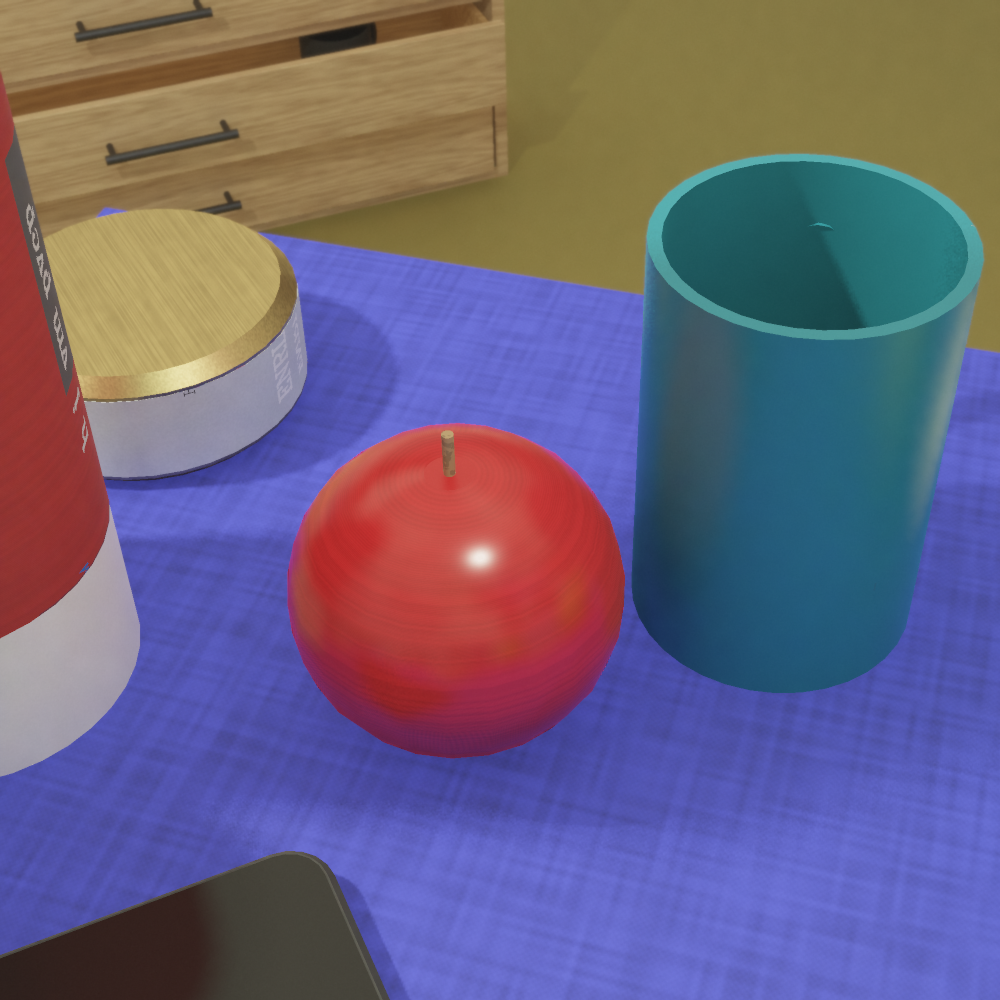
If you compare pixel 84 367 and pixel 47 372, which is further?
pixel 84 367

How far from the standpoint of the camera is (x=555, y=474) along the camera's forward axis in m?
0.335

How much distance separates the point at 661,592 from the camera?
370 millimetres

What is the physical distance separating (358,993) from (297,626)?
0.075 m

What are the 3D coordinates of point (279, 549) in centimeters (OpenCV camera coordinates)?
(-5.5, 1.2, 40.8)

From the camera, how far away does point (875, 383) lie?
311mm

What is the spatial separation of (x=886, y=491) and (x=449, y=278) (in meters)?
0.198

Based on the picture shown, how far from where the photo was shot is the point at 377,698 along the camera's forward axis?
1.065 feet

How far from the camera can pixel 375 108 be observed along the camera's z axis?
6.242 feet

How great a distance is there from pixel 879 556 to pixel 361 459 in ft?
0.367

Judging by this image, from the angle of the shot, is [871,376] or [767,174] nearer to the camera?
[871,376]

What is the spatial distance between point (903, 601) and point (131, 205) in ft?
5.520

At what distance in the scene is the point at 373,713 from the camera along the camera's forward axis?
0.329 metres

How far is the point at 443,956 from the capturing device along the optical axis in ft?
1.055

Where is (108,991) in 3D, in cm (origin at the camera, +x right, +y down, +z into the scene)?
(-7.4, 9.3, 30.8)

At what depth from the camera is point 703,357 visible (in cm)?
31.7

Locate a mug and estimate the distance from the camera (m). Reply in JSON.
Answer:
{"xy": [794, 418], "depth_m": 0.316}

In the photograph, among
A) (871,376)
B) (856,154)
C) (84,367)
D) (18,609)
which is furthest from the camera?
(856,154)
